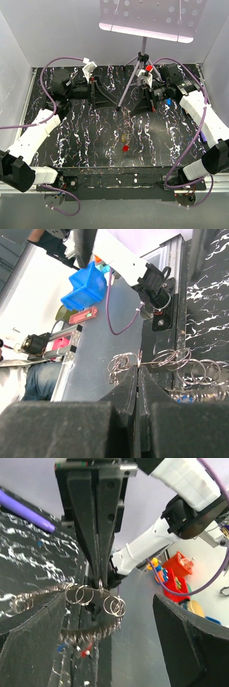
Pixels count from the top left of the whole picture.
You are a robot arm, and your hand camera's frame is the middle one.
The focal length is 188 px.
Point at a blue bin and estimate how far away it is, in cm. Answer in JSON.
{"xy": [88, 284], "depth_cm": 82.1}
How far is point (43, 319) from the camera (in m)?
2.294
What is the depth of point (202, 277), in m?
0.565
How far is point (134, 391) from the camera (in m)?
0.092
